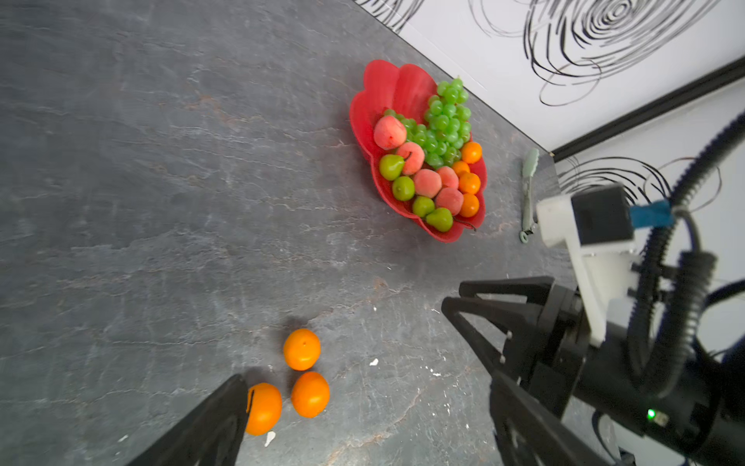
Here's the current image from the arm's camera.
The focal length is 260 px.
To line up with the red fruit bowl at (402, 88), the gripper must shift right.
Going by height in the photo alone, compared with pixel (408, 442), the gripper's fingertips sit higher.
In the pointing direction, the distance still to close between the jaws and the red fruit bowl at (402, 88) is 38.1cm.
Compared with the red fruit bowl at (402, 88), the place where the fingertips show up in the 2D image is lower.
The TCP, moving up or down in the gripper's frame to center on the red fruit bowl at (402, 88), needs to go 9.6cm up.
